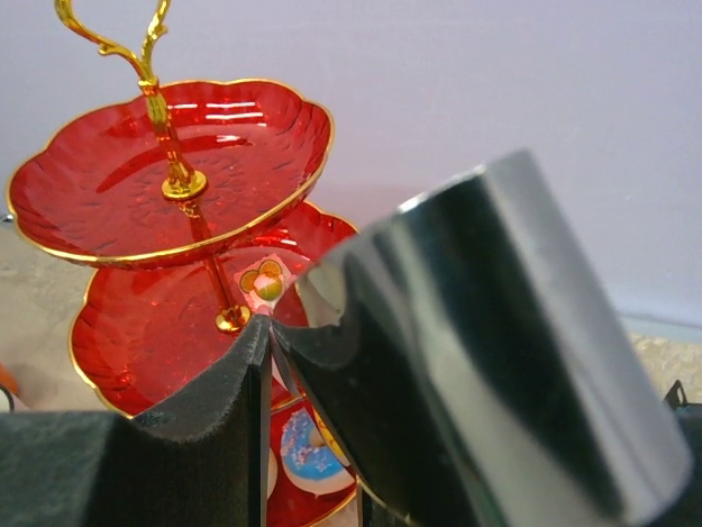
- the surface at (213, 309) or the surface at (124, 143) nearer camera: the surface at (124, 143)
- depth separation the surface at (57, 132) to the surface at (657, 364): 151mm
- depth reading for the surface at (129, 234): 213mm
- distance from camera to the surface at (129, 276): 326mm
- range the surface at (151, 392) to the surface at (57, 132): 151mm
